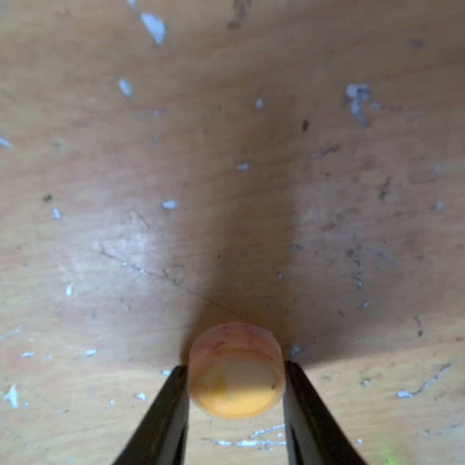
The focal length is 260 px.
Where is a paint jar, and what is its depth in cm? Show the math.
Pixel: (236, 362)
Edge pixels: (188, 370), (284, 370)
Size in the image = 284 − 188 = 96 px
Real size ≈ 3.1 cm
Depth = focal length × real size ÷ size in the image = 260 × 3.1 ÷ 96 = 8.4 cm
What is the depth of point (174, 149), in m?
0.063
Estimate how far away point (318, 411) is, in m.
0.071
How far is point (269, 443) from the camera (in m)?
0.120
